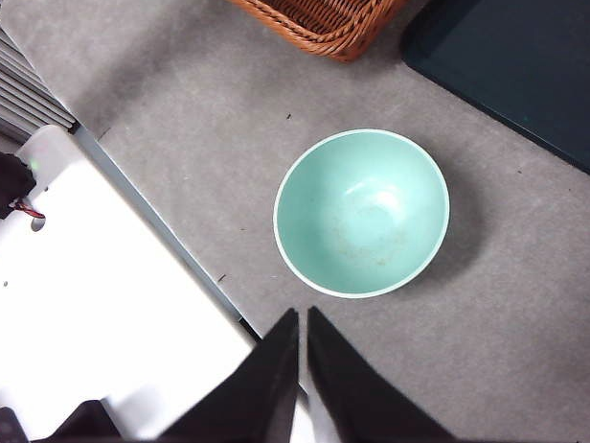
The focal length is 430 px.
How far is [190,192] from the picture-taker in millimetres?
410

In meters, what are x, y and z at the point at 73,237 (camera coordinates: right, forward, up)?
(-0.222, 0.438, -0.016)

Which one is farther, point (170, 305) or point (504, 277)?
point (170, 305)

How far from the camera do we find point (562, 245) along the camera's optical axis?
0.29 meters

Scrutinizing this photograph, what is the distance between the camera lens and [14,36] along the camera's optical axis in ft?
1.90

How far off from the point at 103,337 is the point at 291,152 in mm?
235

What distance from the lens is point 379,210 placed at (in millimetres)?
343

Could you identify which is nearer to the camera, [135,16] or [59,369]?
[59,369]

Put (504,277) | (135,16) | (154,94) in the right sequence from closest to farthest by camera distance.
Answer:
1. (504,277)
2. (154,94)
3. (135,16)

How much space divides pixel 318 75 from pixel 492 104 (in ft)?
0.51

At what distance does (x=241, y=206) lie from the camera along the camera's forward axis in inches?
15.22

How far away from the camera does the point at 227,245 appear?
0.38 meters

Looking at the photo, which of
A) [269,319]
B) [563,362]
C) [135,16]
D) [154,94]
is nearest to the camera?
[563,362]

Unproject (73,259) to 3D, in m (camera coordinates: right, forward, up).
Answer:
(-0.217, 0.429, -0.037)

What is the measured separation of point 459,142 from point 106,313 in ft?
1.11

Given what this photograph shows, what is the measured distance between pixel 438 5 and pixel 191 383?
1.248 ft

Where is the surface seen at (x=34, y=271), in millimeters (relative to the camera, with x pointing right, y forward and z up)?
(-263, 441, -51)

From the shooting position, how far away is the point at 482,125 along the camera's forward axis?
0.34 m

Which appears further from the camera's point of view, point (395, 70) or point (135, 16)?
point (135, 16)

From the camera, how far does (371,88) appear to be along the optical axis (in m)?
0.38

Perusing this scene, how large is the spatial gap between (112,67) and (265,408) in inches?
20.21

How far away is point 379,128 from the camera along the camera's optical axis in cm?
36.5

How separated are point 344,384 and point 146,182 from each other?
1.279 feet
